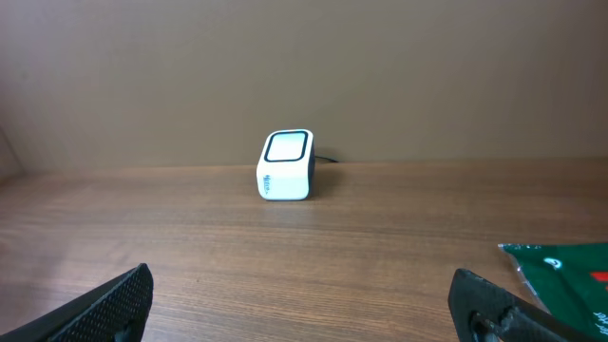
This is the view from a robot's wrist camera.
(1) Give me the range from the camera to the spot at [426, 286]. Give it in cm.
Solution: Approx. 32.4 centimeters.
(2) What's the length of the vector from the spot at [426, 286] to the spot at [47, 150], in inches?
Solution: Approx. 38.3 inches.
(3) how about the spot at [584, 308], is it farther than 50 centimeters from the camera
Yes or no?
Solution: No.
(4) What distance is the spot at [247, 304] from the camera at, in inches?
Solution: Approx. 13.2 inches.
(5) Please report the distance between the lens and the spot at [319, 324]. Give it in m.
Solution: Approx. 0.300 meters.
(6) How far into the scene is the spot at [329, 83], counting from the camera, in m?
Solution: Approx. 0.575 meters.
